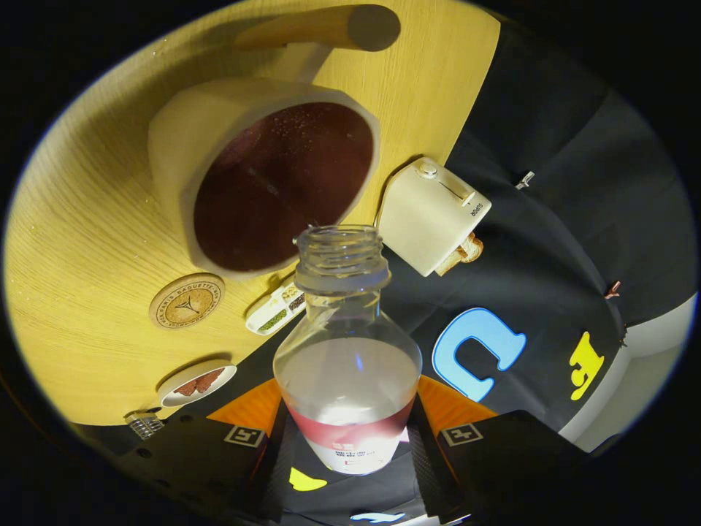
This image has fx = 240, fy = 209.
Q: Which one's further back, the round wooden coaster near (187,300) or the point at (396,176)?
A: The point at (396,176) is more distant.
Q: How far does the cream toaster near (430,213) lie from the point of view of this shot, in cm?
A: Close to 34.6 centimeters.
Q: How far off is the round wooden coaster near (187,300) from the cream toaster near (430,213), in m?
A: 0.351 meters
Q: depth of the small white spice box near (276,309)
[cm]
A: Somewhere near 38.0 centimeters.
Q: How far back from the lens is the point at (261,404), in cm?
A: Roughly 9.1 centimeters.
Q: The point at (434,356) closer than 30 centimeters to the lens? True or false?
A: False.
